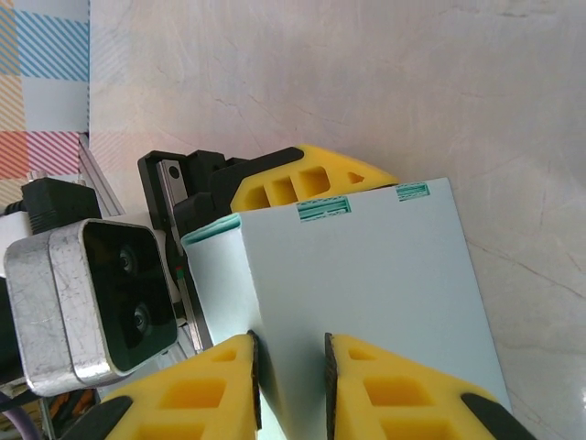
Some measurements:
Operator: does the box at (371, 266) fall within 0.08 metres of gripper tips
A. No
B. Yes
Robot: B
